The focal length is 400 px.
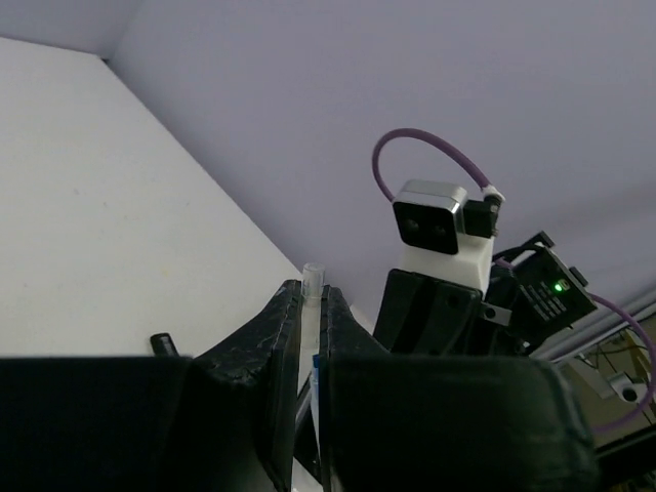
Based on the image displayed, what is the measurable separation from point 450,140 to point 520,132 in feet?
0.358

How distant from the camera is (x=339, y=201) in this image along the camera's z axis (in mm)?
768

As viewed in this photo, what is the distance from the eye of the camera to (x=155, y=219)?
0.588 m

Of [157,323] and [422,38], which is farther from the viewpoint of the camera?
[422,38]

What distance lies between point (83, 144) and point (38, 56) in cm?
19.7

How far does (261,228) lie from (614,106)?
0.633m

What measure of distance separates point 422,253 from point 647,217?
578 mm

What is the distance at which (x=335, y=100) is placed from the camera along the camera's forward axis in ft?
2.347

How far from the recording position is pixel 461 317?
0.766 ft

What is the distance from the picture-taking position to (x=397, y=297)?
249 mm

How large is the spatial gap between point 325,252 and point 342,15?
42.2cm

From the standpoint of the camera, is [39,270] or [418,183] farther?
[39,270]

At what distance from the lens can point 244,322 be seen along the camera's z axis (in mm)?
583

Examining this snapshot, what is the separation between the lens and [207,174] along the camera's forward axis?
30.96 inches

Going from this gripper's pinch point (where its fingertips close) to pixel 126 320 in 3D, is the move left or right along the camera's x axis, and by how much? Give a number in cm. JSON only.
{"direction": "left", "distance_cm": 21.9}

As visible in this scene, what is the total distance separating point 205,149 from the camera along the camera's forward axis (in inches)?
31.86

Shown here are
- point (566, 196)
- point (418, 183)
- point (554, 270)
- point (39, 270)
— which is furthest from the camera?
point (566, 196)

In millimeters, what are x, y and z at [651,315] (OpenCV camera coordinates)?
(529, 107, 650)

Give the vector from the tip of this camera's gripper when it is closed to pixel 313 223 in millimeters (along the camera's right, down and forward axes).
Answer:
(-23, -68, 645)

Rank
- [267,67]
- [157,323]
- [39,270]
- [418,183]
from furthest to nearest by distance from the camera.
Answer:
1. [267,67]
2. [157,323]
3. [39,270]
4. [418,183]

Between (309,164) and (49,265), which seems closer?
(49,265)

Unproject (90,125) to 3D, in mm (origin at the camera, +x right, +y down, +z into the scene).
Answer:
(-371, -194, 623)

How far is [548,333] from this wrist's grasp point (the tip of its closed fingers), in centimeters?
21.4

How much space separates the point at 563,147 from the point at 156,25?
764 millimetres

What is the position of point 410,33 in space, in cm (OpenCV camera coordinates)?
(13.5, -35.4, 65.2)

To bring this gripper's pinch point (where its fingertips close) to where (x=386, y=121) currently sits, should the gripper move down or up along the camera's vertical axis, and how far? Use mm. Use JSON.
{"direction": "up", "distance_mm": 241}

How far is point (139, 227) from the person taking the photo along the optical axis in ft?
1.825
